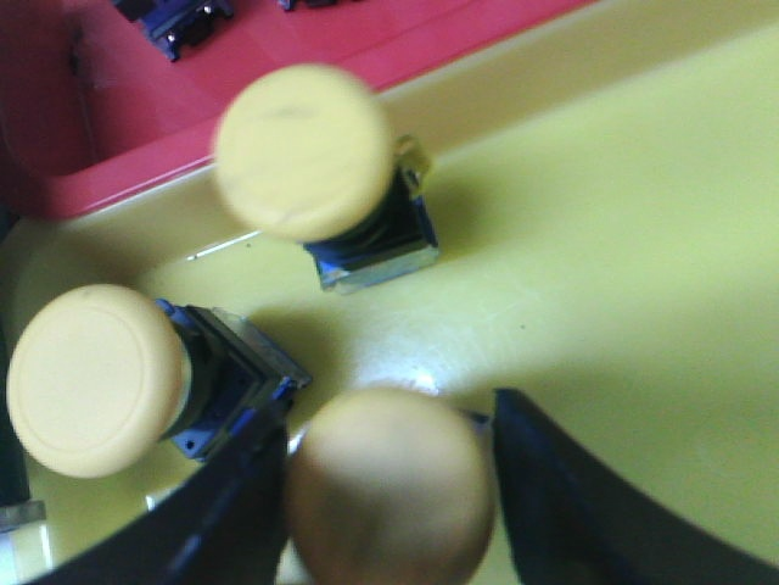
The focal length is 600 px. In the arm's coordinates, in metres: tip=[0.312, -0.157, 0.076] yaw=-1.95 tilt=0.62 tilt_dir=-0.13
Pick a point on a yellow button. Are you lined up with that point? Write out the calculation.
Yellow button: pixel (390, 485)
Where the gripper would land if it went straight down: (400, 443)
Error right in the picture ≈ 0.002 m
Error up in the picture ≈ -0.006 m
Picture right, in the arm's axes = (cos(yaw), sin(yaw)) = (cos(-1.95), sin(-1.95)) = (-0.370, -0.929)
Picture up, in the arm's axes = (-sin(yaw), cos(yaw)) = (0.929, -0.370)
Move = error right * picture right + error up * picture up = 0.002 * (-0.370, -0.929) + (-0.006) * (0.929, -0.370) = (-0.006, 0.000) m
Goal = tip + move = (0.312, -0.157) + (-0.006, 0.000) = (0.306, -0.157) m
Length of the move = sqrt((-0.006)^2 + 0.000^2) = 0.006 m
Lined up (within 0.02 m)? 0.006 < 0.02, so yes
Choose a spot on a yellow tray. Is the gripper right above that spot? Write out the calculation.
Yellow tray: pixel (633, 267)
Where the gripper would land if it went straight down: (400, 443)
Error right in the picture ≈ 0.060 m
Error up in the picture ≈ 0.047 m
Picture right, in the arm's axes = (cos(yaw), sin(yaw)) = (cos(-1.95), sin(-1.95)) = (-0.370, -0.929)
Picture up, in the arm's axes = (-sin(yaw), cos(yaw)) = (0.929, -0.370)
Move = error right * picture right + error up * picture up = 0.060 * (-0.370, -0.929) + 0.047 * (0.929, -0.370) = (0.021, -0.073) m
Goal = tip + move = (0.312, -0.157) + (0.021, -0.073) = (0.333, -0.230) m
Length of the move = sqrt(0.021^2 + (-0.073)^2) = 0.076 m
Lined up (within 0.02 m)? 0.076 >= 0.02, so no
